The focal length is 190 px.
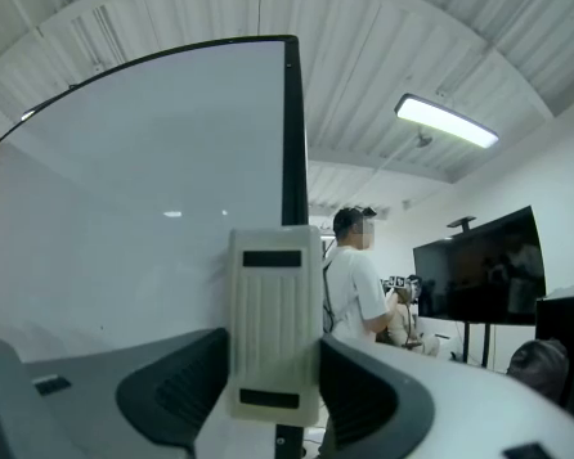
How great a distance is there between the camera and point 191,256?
5.74 inches

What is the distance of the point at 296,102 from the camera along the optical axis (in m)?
0.194

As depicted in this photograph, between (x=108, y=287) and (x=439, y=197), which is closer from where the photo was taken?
(x=108, y=287)

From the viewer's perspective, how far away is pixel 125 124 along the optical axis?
16.3 centimetres

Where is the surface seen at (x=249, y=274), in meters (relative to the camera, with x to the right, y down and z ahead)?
(-0.020, 0.024, 0.101)

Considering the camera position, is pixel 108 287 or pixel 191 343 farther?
pixel 108 287

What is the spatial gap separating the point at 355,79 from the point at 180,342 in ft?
6.490

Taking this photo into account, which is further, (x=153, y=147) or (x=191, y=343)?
(x=153, y=147)

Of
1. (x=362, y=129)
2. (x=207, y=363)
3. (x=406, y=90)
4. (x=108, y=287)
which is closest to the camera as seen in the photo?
(x=207, y=363)

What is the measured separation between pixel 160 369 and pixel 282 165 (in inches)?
6.48

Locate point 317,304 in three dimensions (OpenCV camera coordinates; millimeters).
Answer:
(16, 39, 98)

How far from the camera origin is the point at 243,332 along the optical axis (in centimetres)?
9.6

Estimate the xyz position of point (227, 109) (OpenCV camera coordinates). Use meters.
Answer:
(-0.065, -0.135, 0.191)

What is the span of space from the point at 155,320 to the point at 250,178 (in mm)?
147

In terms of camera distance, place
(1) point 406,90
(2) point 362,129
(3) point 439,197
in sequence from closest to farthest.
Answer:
(1) point 406,90 → (2) point 362,129 → (3) point 439,197

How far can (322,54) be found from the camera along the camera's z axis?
3.900ft

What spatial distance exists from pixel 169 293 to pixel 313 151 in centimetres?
242.5

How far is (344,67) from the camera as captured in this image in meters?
1.287

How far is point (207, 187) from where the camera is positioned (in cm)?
16.4

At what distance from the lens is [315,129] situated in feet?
6.583

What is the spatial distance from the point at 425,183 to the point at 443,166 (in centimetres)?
37.6

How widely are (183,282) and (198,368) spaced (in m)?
0.088

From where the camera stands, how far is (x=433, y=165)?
2459 mm
